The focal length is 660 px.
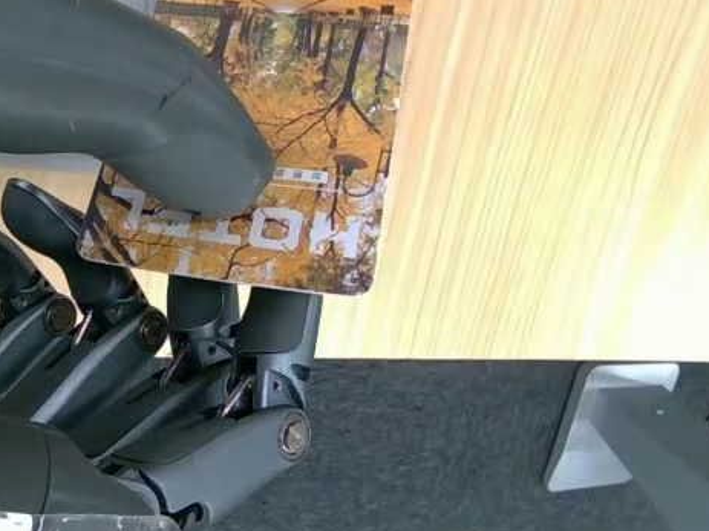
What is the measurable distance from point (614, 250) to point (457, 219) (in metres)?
0.091

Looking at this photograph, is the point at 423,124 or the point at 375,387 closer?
the point at 423,124

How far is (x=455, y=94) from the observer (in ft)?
0.851

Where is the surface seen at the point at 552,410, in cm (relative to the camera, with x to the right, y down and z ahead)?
(41.6, 31.4, 148.6)

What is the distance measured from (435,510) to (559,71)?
1294 millimetres

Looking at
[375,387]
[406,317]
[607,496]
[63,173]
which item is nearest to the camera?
[63,173]

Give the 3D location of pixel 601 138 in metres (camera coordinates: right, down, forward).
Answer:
(0.102, -0.053, 0.299)

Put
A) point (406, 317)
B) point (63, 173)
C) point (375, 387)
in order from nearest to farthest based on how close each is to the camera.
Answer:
point (63, 173) → point (406, 317) → point (375, 387)

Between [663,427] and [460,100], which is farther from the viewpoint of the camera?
[663,427]

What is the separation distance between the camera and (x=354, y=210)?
0.481 feet

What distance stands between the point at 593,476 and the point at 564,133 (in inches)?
57.96

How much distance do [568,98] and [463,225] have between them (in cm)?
6.6

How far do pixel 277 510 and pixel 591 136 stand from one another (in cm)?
109.7

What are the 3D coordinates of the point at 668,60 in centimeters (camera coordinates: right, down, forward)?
(13.0, -8.6, 30.3)

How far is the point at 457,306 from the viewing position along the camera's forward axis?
29.2 centimetres

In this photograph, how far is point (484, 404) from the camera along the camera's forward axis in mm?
1388

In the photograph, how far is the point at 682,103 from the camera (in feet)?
1.031

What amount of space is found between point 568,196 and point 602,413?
129.1 cm

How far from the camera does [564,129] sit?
0.289 meters

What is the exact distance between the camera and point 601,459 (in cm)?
157.0

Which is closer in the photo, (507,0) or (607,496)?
(507,0)

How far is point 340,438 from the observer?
124.5cm

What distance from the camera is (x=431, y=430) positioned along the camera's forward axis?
1.345 meters
